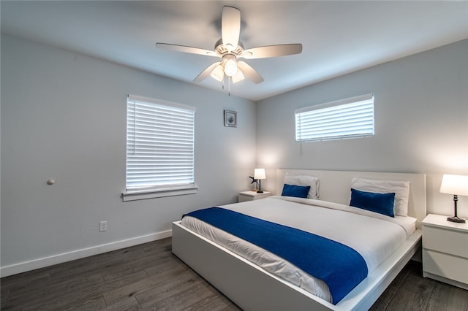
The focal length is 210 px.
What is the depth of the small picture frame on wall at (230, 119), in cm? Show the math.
Endpoints: (230, 110), (230, 127)
Real span ≈ 34.2 cm
Apparent span = 127 − 110 = 17 px
Depth = focal length × real span ÷ apparent span = 210 × 34.2 ÷ 17 = 422.5 cm
